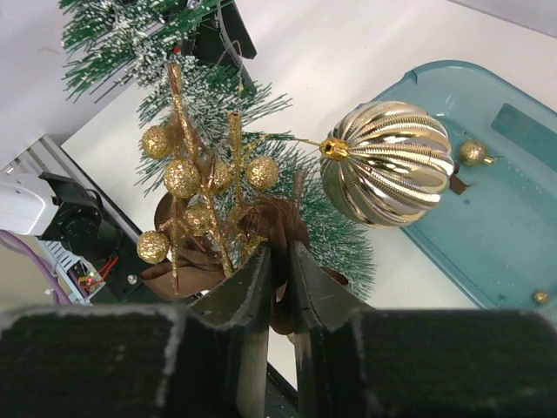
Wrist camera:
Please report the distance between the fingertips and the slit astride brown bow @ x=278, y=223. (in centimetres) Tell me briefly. 1.2 cm in a straight line.
